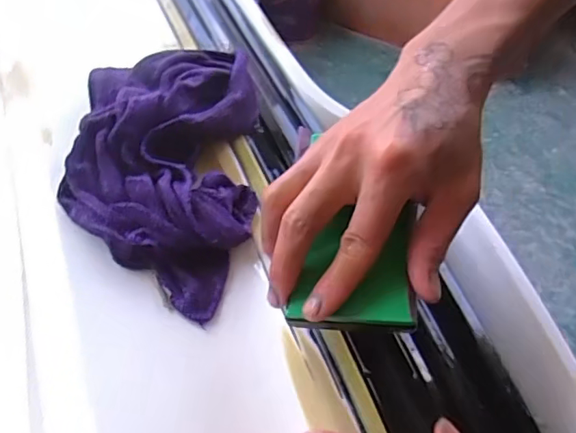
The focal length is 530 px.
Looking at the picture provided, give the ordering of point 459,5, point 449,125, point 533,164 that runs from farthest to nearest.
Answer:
point 533,164 > point 459,5 > point 449,125

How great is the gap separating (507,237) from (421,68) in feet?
4.912

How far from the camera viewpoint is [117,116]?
0.363 meters

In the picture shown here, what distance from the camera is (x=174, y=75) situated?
1.334ft

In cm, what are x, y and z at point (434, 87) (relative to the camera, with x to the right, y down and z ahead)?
(8.1, -7.1, 29.3)

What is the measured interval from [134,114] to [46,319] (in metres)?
0.144

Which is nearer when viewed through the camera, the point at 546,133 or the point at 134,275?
the point at 134,275

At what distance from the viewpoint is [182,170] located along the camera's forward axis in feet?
1.163

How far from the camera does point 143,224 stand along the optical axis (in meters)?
0.342

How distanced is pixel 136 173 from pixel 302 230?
142 millimetres

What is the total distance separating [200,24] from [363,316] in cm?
36.7

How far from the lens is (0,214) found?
424 mm

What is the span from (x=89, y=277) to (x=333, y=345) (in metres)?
0.160

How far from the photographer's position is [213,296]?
1.131ft

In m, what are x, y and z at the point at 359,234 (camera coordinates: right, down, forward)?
(0.037, 0.009, 0.276)

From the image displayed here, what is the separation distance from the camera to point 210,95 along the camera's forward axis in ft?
1.323

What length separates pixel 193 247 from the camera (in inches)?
13.48

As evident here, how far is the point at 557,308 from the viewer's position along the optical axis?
4.975 ft

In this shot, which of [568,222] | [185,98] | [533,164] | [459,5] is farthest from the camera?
[533,164]

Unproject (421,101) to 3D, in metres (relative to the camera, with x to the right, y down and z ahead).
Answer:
(0.072, -0.062, 0.286)

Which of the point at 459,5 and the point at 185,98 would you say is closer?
the point at 459,5

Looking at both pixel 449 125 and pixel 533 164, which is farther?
pixel 533 164

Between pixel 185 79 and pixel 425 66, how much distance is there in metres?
0.181
